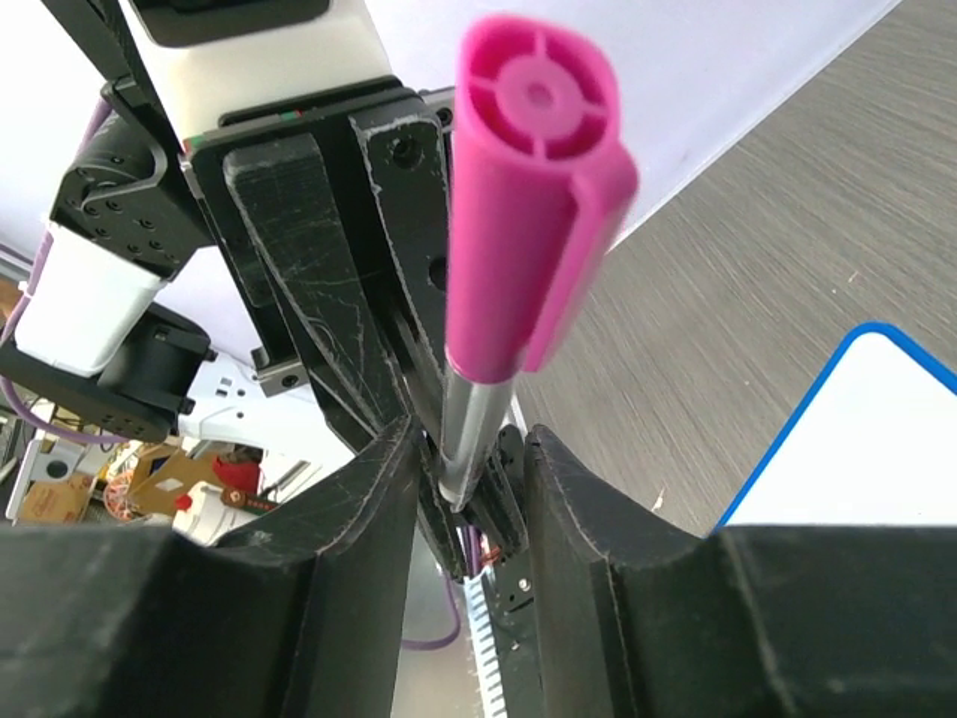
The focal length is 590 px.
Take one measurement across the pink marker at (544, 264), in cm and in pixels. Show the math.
Real size ≈ 1.4 cm
Endpoints: (448, 261), (598, 267)
Apparent size = sqrt((598 - 448)^2 + (267 - 261)^2) = 150 px
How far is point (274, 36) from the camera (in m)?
0.141
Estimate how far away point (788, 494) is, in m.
0.354
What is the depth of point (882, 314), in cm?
43.9
